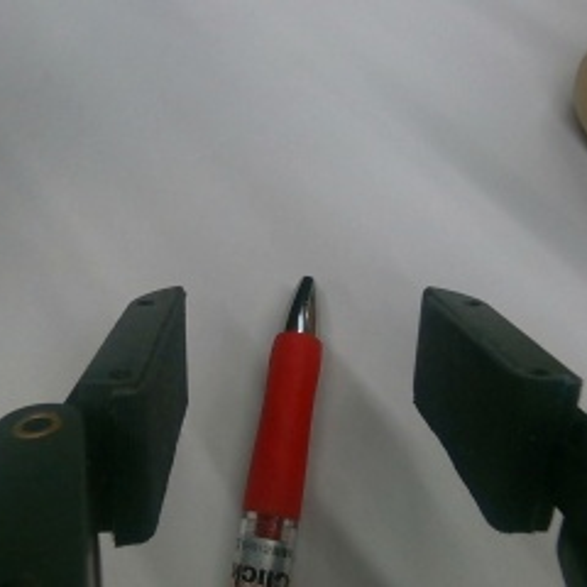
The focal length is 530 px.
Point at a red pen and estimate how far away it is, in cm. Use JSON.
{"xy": [265, 556], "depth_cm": 10.0}
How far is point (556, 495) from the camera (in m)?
0.069
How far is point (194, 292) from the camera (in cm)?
13.4
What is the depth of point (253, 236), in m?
0.141
